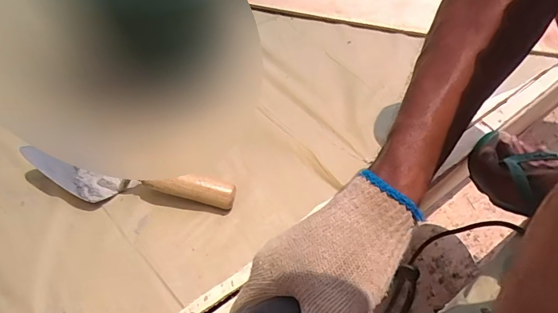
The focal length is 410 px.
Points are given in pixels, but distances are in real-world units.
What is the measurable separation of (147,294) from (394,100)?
465 millimetres

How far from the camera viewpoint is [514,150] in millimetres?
618

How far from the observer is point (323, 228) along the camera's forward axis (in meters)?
0.271

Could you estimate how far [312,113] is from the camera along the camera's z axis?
645 mm

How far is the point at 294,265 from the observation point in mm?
262

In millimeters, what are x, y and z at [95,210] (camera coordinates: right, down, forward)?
(-231, 68, 510)

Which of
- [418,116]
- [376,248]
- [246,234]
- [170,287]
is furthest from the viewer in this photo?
[246,234]

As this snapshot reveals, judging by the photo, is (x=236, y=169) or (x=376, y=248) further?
(x=236, y=169)

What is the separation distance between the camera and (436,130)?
280 millimetres

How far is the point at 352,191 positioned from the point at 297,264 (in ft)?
0.206

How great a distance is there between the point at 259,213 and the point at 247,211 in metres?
0.016

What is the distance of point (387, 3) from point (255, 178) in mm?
481

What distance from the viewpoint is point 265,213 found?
0.533 m

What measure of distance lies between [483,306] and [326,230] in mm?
313

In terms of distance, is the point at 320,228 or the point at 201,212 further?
the point at 201,212

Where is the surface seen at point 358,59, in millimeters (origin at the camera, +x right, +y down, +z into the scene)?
(139, -171, 716)

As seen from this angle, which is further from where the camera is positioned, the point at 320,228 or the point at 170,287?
the point at 170,287

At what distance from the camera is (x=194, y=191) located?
1.647 ft

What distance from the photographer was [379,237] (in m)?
0.258

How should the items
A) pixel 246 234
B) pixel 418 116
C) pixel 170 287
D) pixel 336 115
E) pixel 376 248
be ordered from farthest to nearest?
pixel 336 115 → pixel 246 234 → pixel 170 287 → pixel 418 116 → pixel 376 248

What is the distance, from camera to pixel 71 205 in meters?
0.507

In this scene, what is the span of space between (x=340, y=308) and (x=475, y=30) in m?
0.215

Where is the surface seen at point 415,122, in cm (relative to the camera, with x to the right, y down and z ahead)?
(9.4, -2.4, 28.1)
